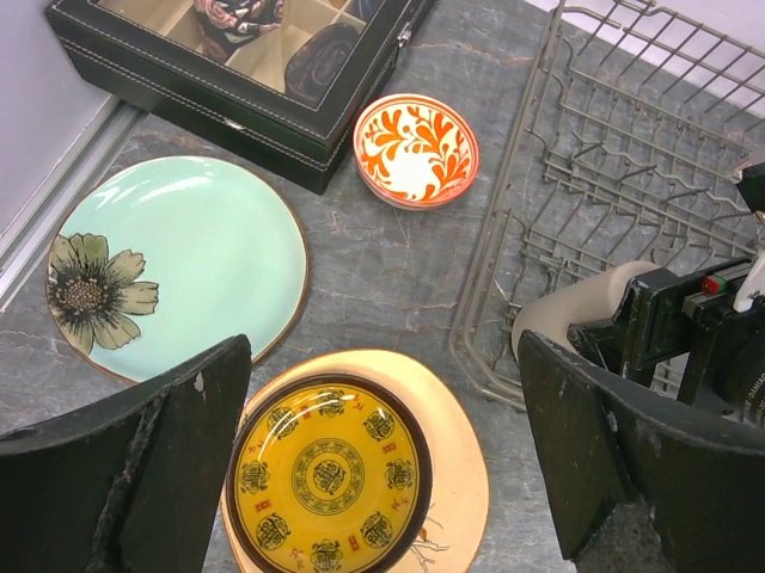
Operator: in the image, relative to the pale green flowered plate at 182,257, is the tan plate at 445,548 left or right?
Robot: right
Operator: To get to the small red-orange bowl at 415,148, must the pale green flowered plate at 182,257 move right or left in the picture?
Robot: right
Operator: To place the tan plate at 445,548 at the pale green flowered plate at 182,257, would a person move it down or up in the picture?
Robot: up
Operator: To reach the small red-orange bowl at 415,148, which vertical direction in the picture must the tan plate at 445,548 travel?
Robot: up
